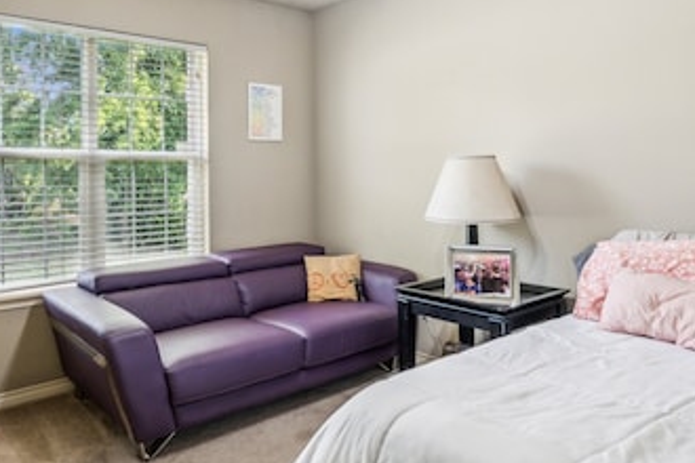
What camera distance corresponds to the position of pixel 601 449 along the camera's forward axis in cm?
138

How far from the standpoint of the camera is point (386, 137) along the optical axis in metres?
4.06

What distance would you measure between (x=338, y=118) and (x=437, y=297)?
1.81 meters

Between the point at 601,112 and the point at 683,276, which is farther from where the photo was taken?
the point at 601,112

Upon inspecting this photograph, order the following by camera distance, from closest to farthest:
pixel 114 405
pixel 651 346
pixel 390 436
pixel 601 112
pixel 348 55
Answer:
pixel 390 436
pixel 651 346
pixel 114 405
pixel 601 112
pixel 348 55

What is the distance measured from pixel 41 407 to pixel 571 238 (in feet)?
9.92

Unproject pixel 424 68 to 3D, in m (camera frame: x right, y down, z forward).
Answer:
(0.48, -1.08, 3.79)

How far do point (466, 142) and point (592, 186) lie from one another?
790mm

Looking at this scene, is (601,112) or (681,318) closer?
(681,318)

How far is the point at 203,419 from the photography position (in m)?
2.77

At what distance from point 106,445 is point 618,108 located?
2.98 metres

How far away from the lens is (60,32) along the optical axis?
313 cm

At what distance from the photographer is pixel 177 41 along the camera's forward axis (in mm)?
3627

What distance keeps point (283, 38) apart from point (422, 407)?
11.1 ft

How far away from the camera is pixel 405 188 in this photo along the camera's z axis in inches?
157

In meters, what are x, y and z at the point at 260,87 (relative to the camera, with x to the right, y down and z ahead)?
(-0.66, -1.08, 4.14)

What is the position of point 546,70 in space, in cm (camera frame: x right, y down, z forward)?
(106, -90, 325)

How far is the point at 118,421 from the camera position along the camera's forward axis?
2694 mm

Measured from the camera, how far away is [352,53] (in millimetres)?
4218

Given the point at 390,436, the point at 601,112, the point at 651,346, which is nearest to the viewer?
the point at 390,436

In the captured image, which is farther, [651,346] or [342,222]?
[342,222]

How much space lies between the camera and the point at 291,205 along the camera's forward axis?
4435mm

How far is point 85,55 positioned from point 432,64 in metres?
2.19
